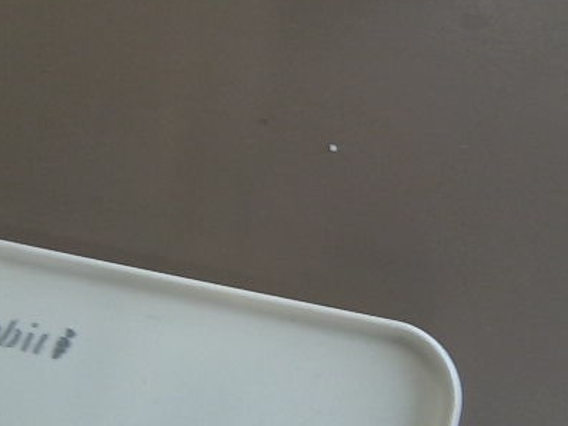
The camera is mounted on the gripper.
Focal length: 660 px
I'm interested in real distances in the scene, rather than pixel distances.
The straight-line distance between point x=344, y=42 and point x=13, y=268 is 20.4cm.
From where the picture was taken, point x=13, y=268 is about 34.2cm away.
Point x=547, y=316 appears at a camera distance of 30.4cm.
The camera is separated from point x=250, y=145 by 33.4cm.
